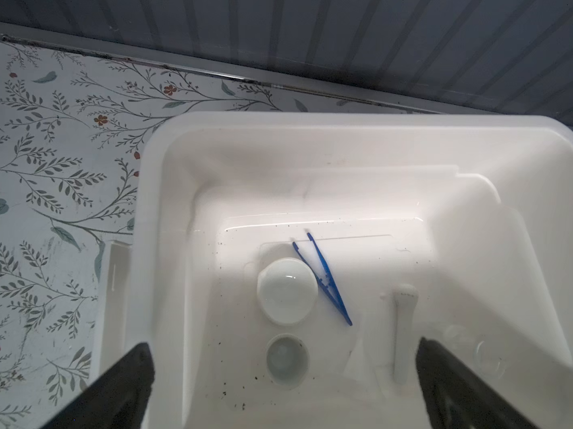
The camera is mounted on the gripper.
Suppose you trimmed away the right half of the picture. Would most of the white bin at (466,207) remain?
no

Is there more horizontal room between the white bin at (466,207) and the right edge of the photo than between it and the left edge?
no

